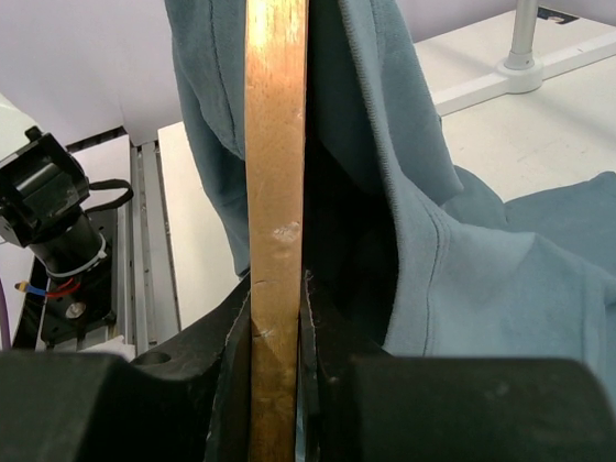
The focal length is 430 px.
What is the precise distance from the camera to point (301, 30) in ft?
0.27

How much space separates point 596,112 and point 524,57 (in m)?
0.11

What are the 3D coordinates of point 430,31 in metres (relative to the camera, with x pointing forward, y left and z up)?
(0.779, -0.222, 0.361)

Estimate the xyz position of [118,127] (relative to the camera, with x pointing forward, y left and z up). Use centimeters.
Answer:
(70.5, 31.4, 17.2)

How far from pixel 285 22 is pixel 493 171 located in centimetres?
42.6

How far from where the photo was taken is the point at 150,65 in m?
0.67

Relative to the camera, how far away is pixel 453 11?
2.530 feet

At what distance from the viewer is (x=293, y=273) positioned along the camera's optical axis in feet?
0.31

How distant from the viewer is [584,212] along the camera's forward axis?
15.21 inches

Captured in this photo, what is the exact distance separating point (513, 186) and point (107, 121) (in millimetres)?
607

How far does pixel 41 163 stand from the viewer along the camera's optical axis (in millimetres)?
370

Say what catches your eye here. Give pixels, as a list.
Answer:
- hanger (275, 161)

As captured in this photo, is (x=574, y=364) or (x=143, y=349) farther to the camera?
(x=143, y=349)

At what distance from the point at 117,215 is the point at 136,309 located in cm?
16.1

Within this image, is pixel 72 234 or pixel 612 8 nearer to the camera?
pixel 72 234

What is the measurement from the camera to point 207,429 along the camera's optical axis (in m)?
0.06

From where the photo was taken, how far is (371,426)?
0.03 m
